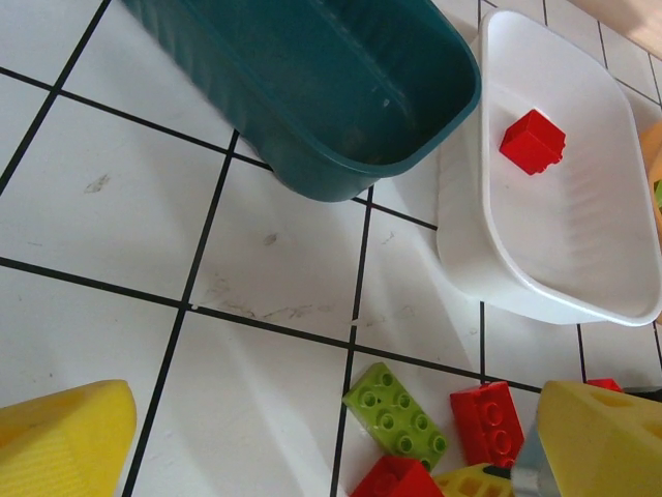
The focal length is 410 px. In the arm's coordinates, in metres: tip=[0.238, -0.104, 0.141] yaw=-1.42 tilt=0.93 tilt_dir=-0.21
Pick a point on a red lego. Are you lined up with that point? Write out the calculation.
Red lego: pixel (534, 142)
Where the gripper would land if lowered vertically: (222, 408)
Error right in the image ≈ 0.230 m
Error up in the image ≈ 0.208 m
Image right, in the arm's axes = (cos(yaw), sin(yaw)) = (cos(-1.42), sin(-1.42)) = (0.150, -0.989)
Image up, in the arm's axes = (-sin(yaw), cos(yaw)) = (0.989, 0.150)
Move = error right × image right + error up × image up = 0.230 × (0.150, -0.989) + 0.208 × (0.989, 0.150) = (0.240, -0.196) m
New position = tip + move = (0.238, -0.104) + (0.240, -0.196) = (0.478, -0.300) m
Length of the move = √(0.240² + (-0.196)²) = 0.310 m
Lined up (within 0.02 m)? 0.310 ≥ 0.02, so no
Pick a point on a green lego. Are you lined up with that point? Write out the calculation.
Green lego: pixel (378, 399)
Where the gripper would land if lowered vertically: (222, 408)
Error right in the image ≈ 0.084 m
Error up in the image ≈ 0.005 m
Image right, in the arm's axes = (cos(yaw), sin(yaw)) = (cos(-1.42), sin(-1.42)) = (0.150, -0.989)
Image up, in the arm's axes = (-sin(yaw), cos(yaw)) = (0.989, 0.150)
Move = error right × image right + error up × image up = 0.084 × (0.150, -0.989) + 0.005 × (0.989, 0.150) = (0.018, -0.082) m
New position = tip + move = (0.238, -0.104) + (0.018, -0.082) = (0.256, -0.186) m
Length of the move = √(0.018² + (-0.082)²) = 0.084 m
Lined up (within 0.02 m)? 0.084 ≥ 0.02, so no
